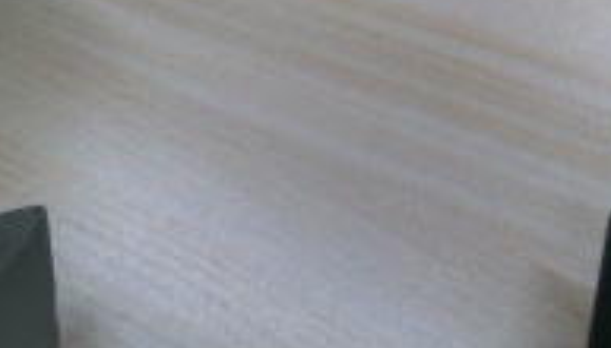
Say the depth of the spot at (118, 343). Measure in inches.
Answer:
About 4.0 in
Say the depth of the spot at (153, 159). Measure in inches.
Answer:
About 4.6 in
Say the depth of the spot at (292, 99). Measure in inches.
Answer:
About 4.9 in
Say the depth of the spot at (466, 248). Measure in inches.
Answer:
About 4.4 in
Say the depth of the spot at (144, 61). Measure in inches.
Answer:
About 5.0 in
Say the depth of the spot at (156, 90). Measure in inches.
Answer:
About 4.9 in
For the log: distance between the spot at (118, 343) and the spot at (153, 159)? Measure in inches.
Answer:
About 1.3 in
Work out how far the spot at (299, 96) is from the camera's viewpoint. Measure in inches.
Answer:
About 4.9 in
